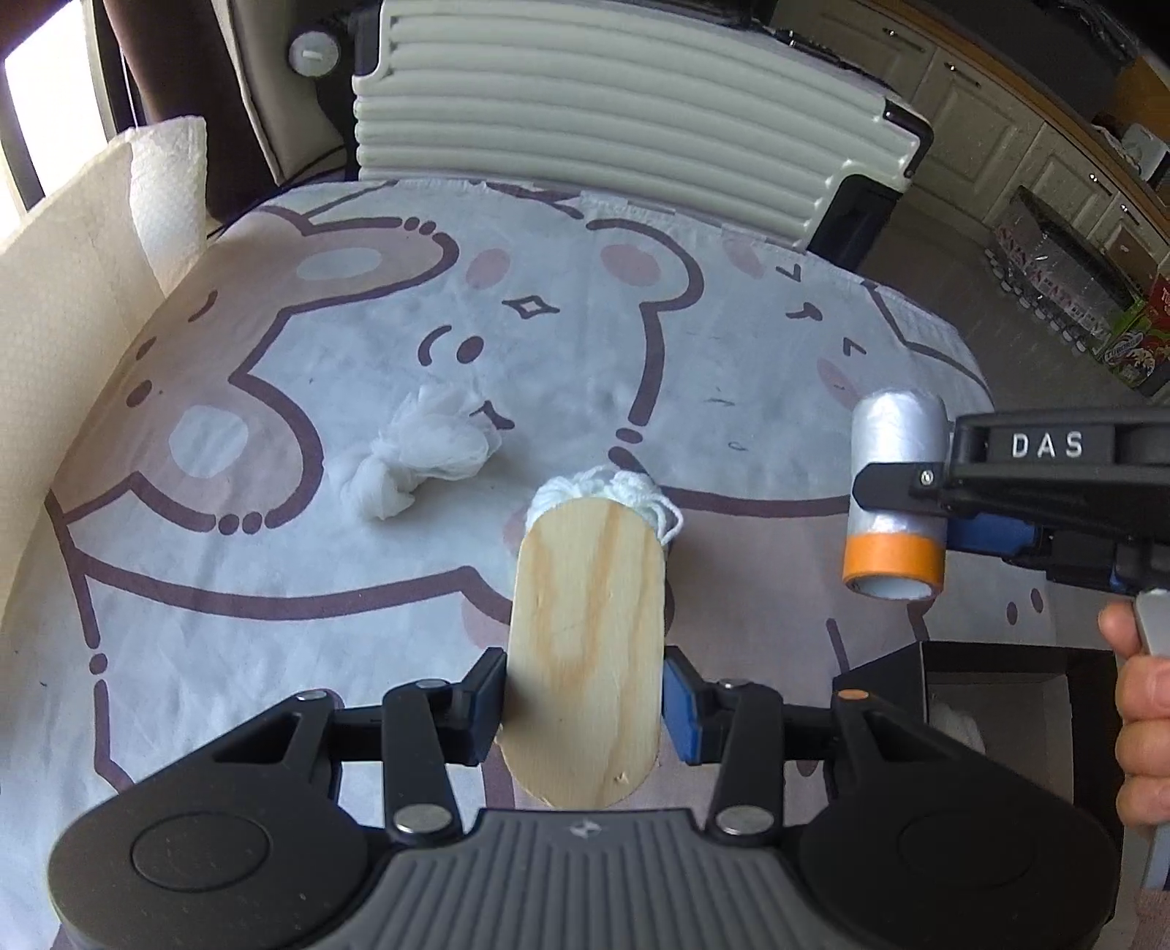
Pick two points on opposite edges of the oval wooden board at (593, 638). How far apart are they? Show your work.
Actual size ≈ 4.2 cm
Opposite edges: (509, 629), (664, 647)
Size in the image = sqrt((664 - 509)^2 + (647 - 629)^2) = 156 px
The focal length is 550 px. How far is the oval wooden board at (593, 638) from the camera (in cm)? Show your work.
Depth = focal length * actual size / size in the image = 550 * 4.2 / 156 = 14.8 cm
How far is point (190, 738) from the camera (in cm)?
19.0
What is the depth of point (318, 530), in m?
0.25
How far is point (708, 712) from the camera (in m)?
0.10
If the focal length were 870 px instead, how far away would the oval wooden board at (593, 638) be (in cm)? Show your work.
Depth = focal length * actual size / size in the image = 870 * 4.2 / 156 = 23.4 cm
